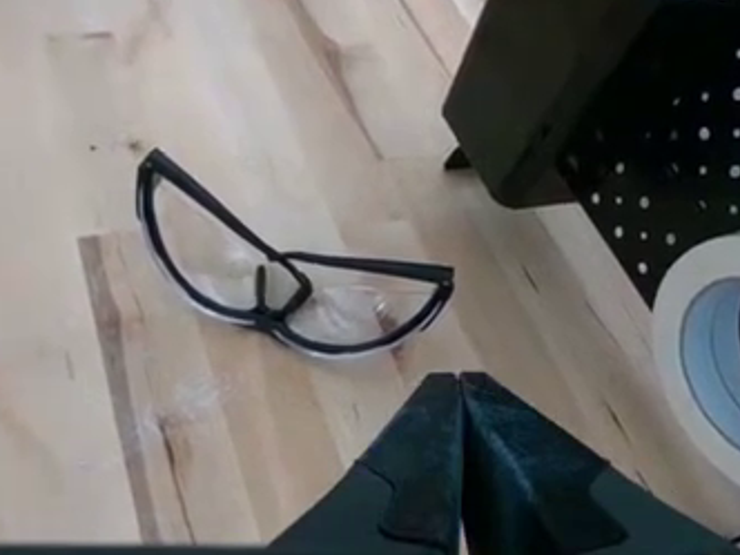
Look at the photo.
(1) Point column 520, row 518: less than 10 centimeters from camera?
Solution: yes
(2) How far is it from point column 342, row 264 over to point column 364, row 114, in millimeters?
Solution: about 128 millimeters
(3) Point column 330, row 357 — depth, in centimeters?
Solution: about 35.0 centimeters
